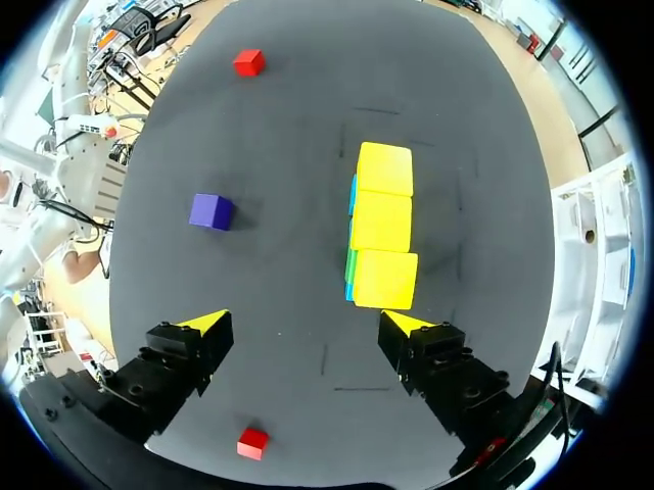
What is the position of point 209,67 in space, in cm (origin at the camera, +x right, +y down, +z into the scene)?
(-17.3, -28.5, 24.6)

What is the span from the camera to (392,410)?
169 mm

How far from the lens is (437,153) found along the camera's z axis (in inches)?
7.63

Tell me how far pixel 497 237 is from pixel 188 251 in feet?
1.13

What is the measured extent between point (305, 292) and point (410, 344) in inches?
5.18

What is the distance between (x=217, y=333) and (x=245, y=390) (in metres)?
0.17

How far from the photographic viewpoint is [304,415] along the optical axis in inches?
7.05

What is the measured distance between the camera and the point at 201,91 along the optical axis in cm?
23.9

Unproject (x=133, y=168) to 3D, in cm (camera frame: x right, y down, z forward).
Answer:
(-28.4, -10.9, 24.0)

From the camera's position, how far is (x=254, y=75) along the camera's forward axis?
22.8 centimetres

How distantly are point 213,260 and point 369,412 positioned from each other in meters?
0.24

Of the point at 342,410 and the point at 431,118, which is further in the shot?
the point at 431,118

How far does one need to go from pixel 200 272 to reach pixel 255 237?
0.245ft

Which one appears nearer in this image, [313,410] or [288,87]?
[313,410]

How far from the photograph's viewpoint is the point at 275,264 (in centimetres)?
20.0

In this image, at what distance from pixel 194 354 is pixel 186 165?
23.8 cm

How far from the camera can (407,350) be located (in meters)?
0.07

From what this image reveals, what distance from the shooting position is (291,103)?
21.7cm

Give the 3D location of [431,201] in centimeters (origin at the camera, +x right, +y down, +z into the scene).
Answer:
(11.7, -3.6, 19.0)

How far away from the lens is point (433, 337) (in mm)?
66

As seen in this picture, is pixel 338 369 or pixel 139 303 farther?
pixel 139 303
